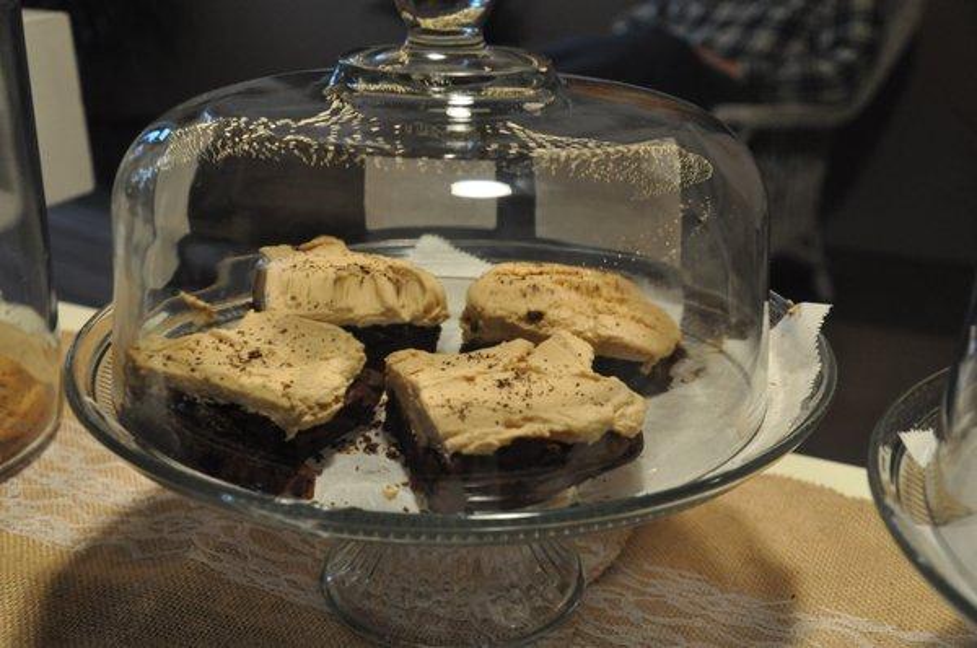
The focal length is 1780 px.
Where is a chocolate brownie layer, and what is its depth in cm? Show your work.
Pixel: (248, 435)
Endpoints: (121, 419), (368, 422)
Size in the image = √((368 − 121)² + (422 − 419)²) = 247 px
True size ≈ 9.0 cm
Distance = focal length × true size / size in the image = 1780 × 9.0 / 247 = 64.9 cm
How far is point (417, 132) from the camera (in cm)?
66.7
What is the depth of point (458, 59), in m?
0.678
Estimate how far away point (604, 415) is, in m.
0.636
